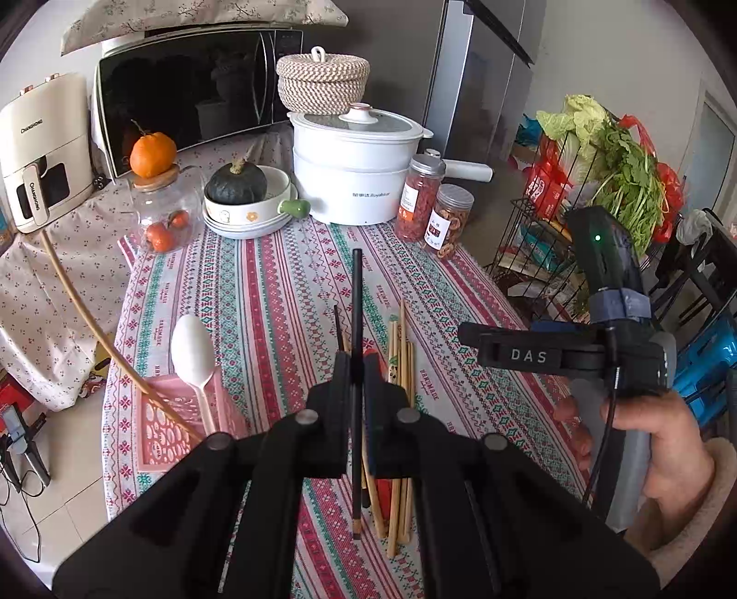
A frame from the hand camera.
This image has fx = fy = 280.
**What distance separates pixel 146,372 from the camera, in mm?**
258mm

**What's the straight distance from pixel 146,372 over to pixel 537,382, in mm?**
490mm

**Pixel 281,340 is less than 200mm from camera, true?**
nope

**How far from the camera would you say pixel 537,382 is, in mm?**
303mm

